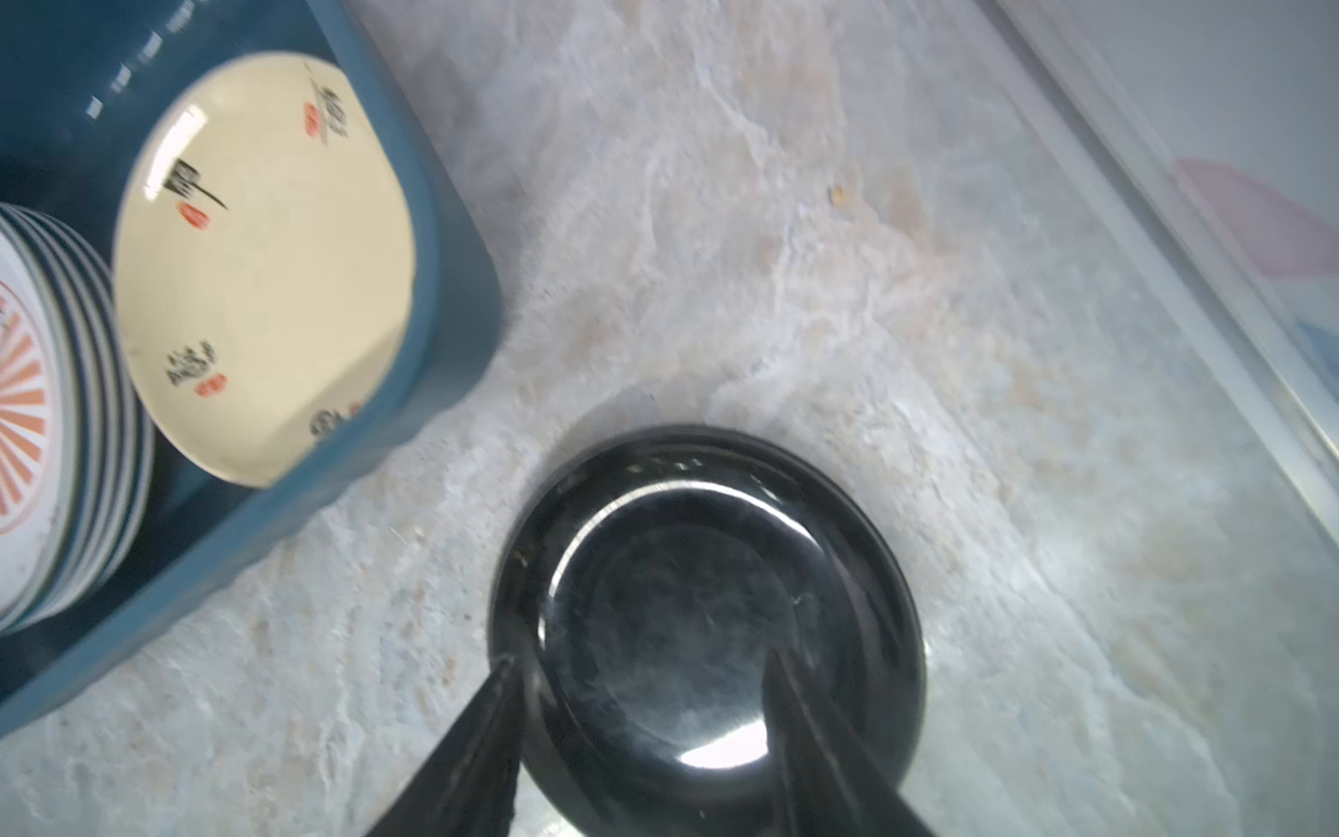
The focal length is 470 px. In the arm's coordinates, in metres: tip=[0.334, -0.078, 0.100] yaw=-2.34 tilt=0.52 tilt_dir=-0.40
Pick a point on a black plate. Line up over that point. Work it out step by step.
Black plate: pixel (696, 616)
Spot straight below the gripper: (688, 566)
Error right in the image ≈ 0.003 m
Error up in the image ≈ -0.018 m
Image right, in the arm's axes = (cos(yaw), sin(yaw)) = (cos(-2.34), sin(-2.34)) = (-0.696, -0.718)
Image up, in the arm's axes = (-sin(yaw), cos(yaw)) = (0.718, -0.696)
Move = error right × image right + error up × image up = 0.003 × (-0.696, -0.718) + (-0.018) × (0.718, -0.696) = (-0.015, 0.010) m
New position = tip + move = (0.334, -0.078) + (-0.015, 0.010) = (0.319, -0.068) m
Distance to move = √((-0.015)² + 0.010²) = 0.018 m
Lined up before moving (within 0.02 m)? 0.018 < 0.02, so yes
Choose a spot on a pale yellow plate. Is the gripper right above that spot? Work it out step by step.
Pale yellow plate: pixel (260, 267)
Spot straight below the gripper: (688, 566)
Error right in the image ≈ -0.183 m
Error up in the image ≈ 0.111 m
Image right, in the arm's axes = (cos(yaw), sin(yaw)) = (cos(-2.34), sin(-2.34)) = (-0.696, -0.718)
Image up, in the arm's axes = (-sin(yaw), cos(yaw)) = (0.718, -0.696)
Move = error right × image right + error up × image up = -0.183 × (-0.696, -0.718) + 0.111 × (0.718, -0.696) = (0.207, 0.054) m
New position = tip + move = (0.334, -0.078) + (0.207, 0.054) = (0.541, -0.024) m
Distance to move = √(0.207² + 0.054²) = 0.214 m
Lined up (within 0.02 m)? 0.214 ≥ 0.02, so no
